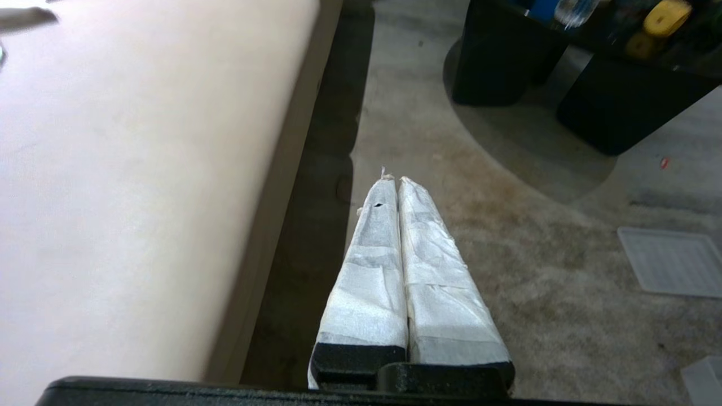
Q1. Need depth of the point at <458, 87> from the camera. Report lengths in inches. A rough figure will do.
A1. Roughly 46 inches.

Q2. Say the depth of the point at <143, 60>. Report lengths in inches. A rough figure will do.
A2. Roughly 19 inches.

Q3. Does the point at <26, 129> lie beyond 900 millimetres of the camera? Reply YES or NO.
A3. NO.

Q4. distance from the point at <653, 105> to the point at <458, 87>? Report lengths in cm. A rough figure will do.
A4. Roughly 53 centimetres.

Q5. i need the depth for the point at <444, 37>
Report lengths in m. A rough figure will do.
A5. Roughly 1.45 metres.

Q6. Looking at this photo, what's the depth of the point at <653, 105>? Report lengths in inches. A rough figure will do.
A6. Roughly 39 inches.

